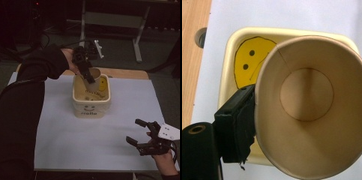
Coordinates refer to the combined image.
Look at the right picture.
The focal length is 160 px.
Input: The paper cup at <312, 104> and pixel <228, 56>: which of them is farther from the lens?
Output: pixel <228, 56>
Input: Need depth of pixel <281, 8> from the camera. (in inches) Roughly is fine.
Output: 14in
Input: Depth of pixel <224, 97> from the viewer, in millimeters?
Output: 201mm
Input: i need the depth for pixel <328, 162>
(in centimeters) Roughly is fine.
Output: 9cm
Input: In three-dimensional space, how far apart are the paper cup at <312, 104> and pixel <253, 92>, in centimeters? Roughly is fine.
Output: 8cm
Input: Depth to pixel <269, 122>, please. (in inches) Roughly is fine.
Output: 4in
